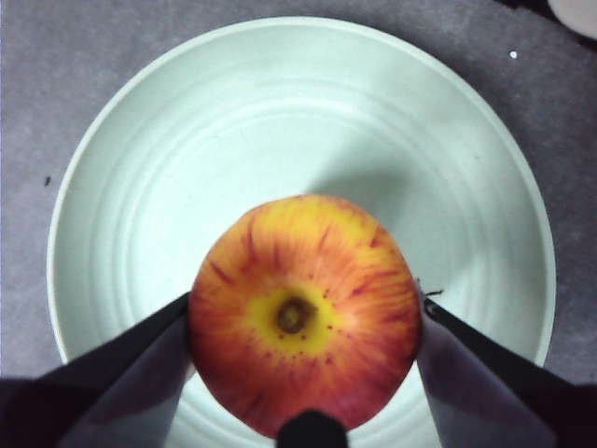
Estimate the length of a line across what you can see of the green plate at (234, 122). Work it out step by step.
Physical size: about 18.6 cm
Edges: (61, 188), (538, 190)
Size in pixels = sqrt((538 - 61)^2 + (190 - 188)^2) = 477 px
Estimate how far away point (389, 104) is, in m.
0.17
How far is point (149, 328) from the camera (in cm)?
10.2
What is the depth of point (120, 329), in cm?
18.9
